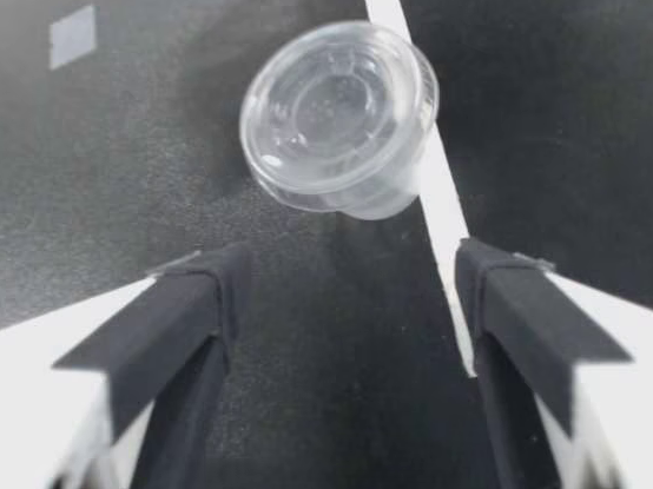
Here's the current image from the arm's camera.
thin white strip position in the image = (442, 222)
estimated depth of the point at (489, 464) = 150mm
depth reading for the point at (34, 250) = 222mm
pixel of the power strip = Not in the image
